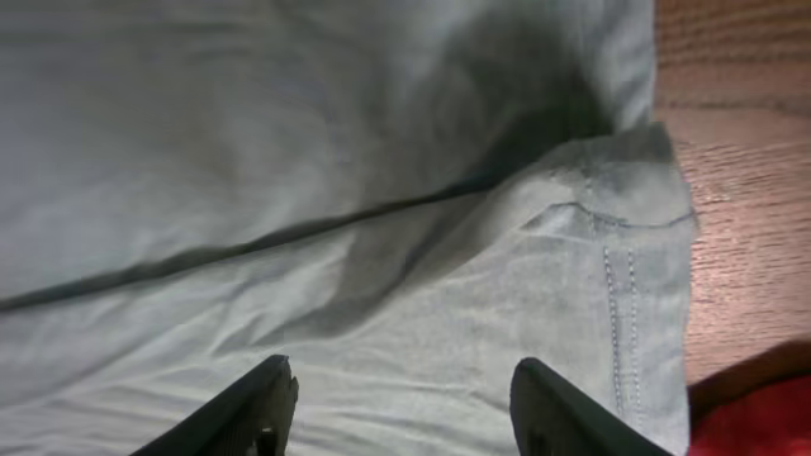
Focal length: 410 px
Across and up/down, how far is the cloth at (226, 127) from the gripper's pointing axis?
Left 51 mm, up 48 mm
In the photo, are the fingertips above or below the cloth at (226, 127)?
Below
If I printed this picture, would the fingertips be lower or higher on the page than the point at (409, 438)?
Higher
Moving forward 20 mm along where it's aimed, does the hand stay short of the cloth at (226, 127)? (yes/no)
Yes
